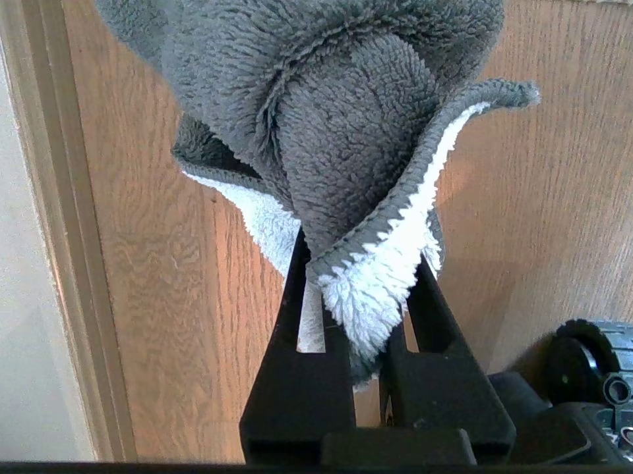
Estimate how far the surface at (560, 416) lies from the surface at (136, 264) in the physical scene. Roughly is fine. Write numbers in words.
forty-seven centimetres
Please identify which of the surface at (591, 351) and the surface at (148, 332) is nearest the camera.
the surface at (591, 351)
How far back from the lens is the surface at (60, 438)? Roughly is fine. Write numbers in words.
forty-eight centimetres
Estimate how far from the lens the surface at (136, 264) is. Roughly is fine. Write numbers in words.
fifty-one centimetres
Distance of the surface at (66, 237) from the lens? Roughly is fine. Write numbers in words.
forty-three centimetres
